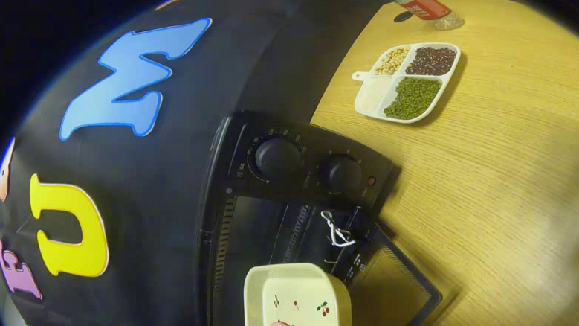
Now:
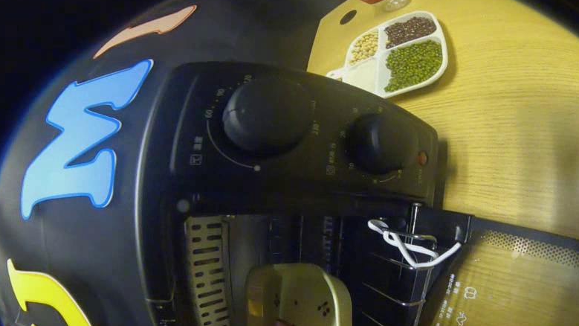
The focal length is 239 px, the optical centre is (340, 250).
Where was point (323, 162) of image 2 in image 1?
[302, 181]
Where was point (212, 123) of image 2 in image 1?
[250, 157]
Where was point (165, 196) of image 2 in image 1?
[221, 184]
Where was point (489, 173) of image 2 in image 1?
[412, 201]
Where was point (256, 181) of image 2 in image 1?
[267, 189]
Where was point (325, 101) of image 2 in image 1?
[313, 147]
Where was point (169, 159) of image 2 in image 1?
[227, 171]
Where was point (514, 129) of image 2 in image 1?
[443, 179]
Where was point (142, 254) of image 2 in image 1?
[204, 211]
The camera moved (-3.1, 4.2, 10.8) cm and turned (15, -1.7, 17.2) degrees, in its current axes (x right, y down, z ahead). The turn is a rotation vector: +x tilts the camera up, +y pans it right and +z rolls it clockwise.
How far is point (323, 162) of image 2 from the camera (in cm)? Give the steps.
Match in image 1: (302, 181)
Lens distortion: too large to triangulate
Depth by eye ~ 10.2 cm
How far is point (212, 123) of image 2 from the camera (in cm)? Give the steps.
Match in image 1: (250, 157)
Lens distortion: too large to triangulate
Depth by eye ~ 7.0 cm
